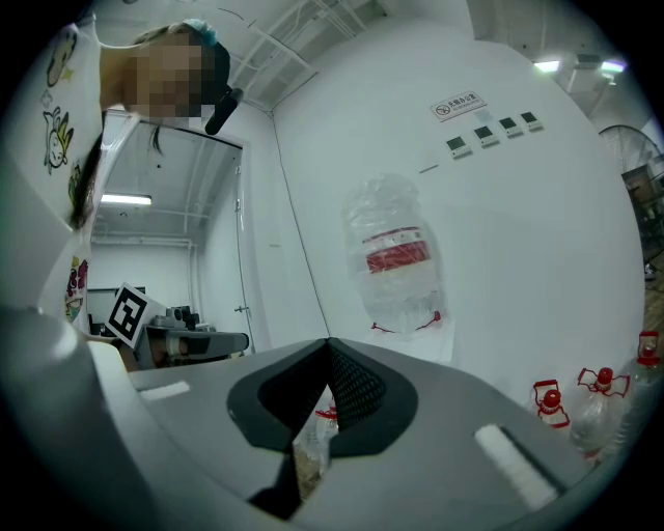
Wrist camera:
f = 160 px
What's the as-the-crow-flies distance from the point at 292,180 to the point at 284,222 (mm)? 311 millimetres
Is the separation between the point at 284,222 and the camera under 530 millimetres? no
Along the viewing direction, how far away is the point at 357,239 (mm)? 458 millimetres
